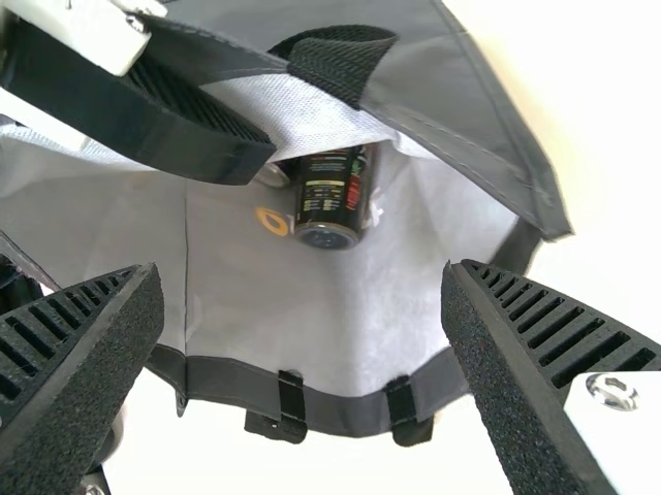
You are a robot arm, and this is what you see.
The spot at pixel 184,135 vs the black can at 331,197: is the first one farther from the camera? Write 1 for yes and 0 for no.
0
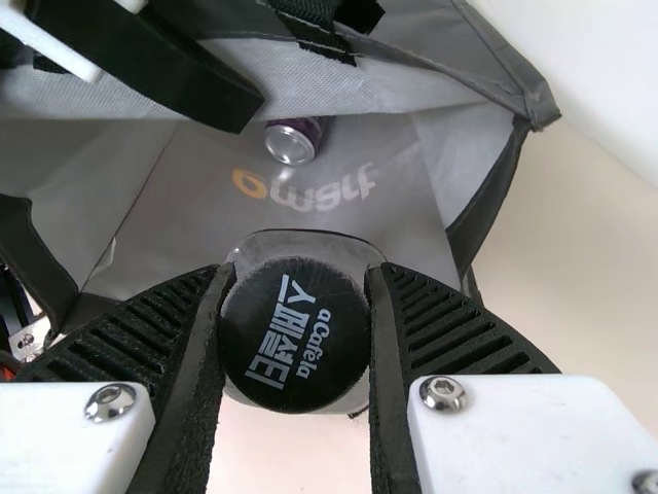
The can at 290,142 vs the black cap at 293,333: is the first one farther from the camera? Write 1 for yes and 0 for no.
1
